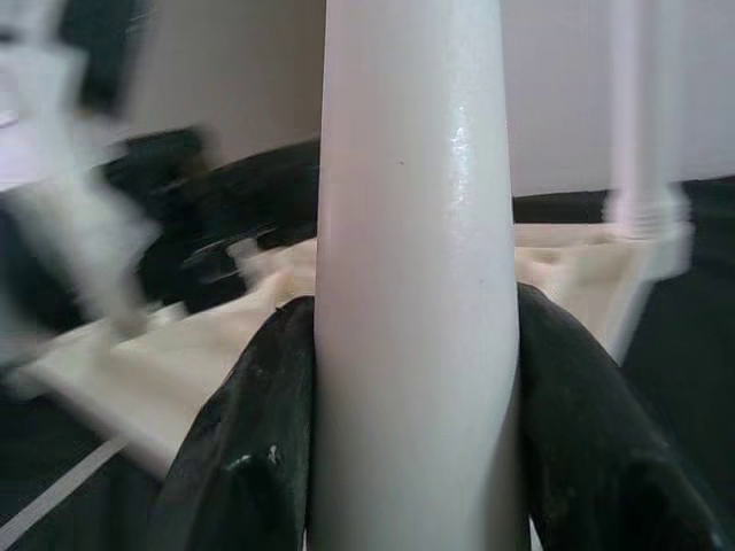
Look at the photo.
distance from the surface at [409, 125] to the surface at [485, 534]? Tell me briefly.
~6.1 centimetres
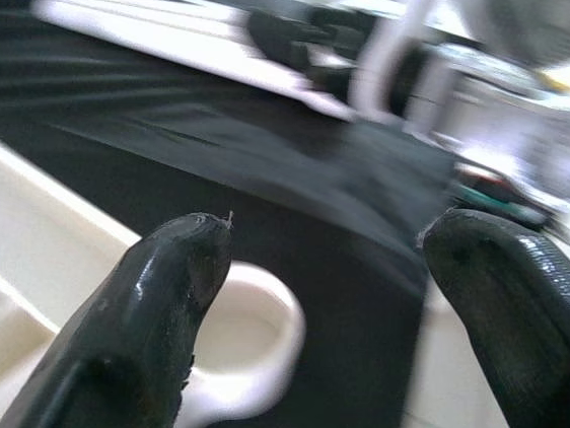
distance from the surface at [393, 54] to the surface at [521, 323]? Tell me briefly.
~18.4 centimetres
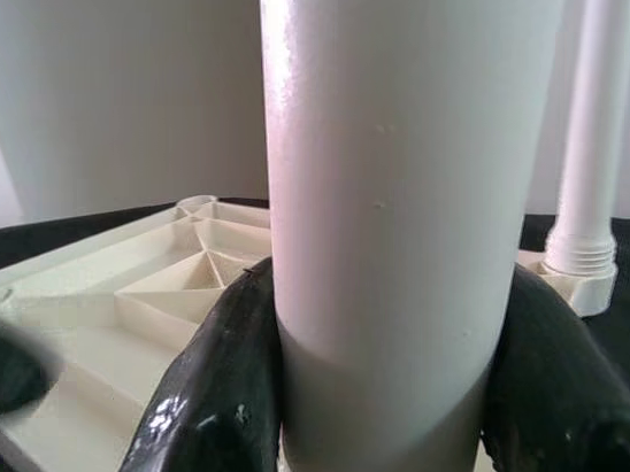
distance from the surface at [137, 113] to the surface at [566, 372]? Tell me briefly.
~88.1 centimetres
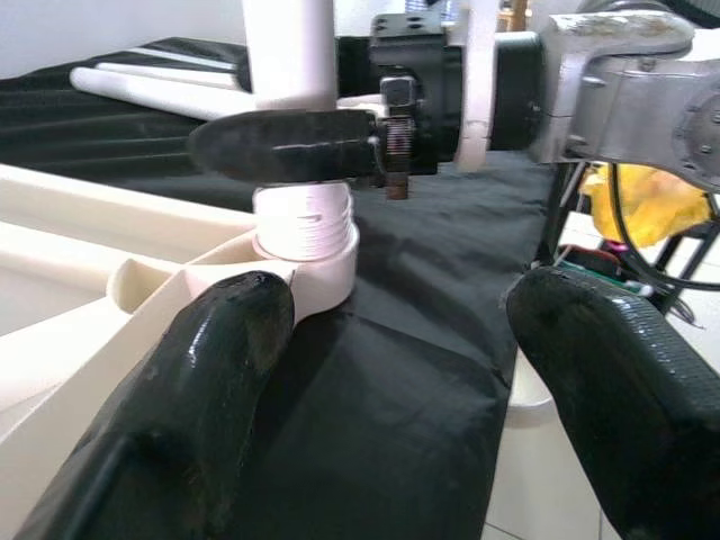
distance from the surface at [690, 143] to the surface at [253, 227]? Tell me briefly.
~21.7 centimetres
